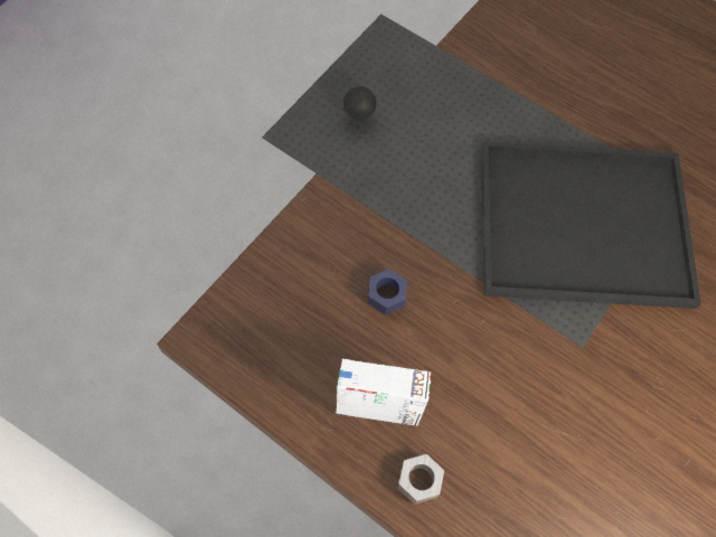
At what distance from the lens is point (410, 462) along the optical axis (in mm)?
738

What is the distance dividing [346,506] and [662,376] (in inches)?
28.48

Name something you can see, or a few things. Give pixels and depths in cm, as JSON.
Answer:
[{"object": "tray", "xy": [586, 226], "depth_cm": 87.3}, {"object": "nut", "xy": [389, 281], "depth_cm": 82.7}, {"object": "ball", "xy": [359, 102], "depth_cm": 89.4}]

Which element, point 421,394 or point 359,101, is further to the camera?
point 359,101

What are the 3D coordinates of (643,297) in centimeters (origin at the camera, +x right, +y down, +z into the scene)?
(30.1, 3.0, 82.8)

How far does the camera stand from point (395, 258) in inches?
33.52

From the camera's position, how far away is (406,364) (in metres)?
0.80

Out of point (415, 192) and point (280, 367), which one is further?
point (415, 192)

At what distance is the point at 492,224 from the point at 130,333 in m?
0.87

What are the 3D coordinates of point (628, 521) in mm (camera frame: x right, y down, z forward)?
(254, 239, 741)

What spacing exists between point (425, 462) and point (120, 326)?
922 millimetres

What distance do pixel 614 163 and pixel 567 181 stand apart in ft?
0.21

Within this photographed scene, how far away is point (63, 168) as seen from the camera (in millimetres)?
1644

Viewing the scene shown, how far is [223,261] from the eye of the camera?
5.134 ft

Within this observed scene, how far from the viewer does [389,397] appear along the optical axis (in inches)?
27.57

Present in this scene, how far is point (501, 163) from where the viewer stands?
905 mm

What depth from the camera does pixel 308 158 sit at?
2.961 ft
